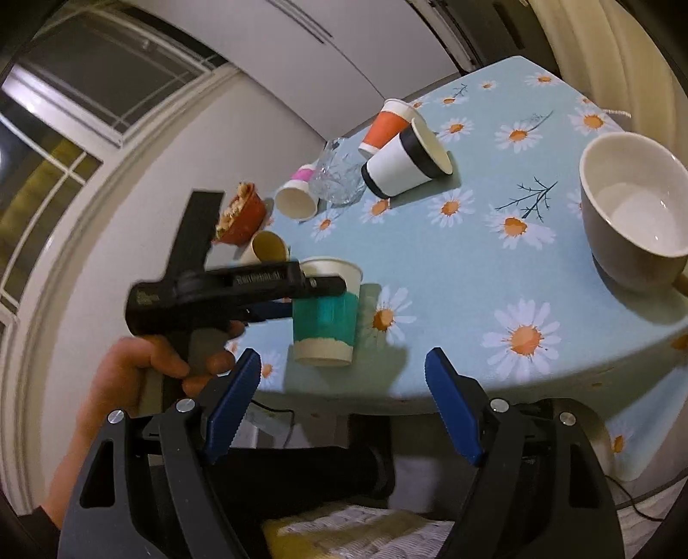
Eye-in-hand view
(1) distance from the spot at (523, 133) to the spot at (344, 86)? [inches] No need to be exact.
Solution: about 58 in
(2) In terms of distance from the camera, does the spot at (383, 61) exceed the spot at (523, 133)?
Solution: yep
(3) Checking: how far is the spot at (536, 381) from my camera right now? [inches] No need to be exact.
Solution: about 5 in
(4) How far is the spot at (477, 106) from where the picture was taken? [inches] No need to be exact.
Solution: about 11 in
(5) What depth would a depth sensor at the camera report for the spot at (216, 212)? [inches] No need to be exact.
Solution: about 7 in
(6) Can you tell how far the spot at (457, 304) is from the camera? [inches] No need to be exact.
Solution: about 8 in
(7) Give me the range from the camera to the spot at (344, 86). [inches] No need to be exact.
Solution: about 49 in
